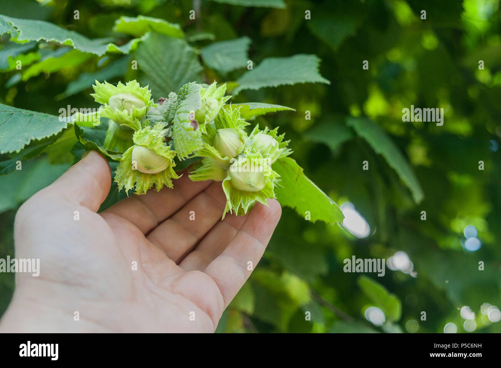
the green hazelnut cluster major axis length = 10.2 cm.
farther one between the serrated green leaf at pixel (282, 73) and the green hazelnut cluster = The serrated green leaf.
dist the serrated green leaf at pixel (282, 73) to the green hazelnut cluster at pixel (186, 139) = 10.2 cm.
real length of the leafy hazelnut husk at pixel (195, 115) = 3.8 cm.
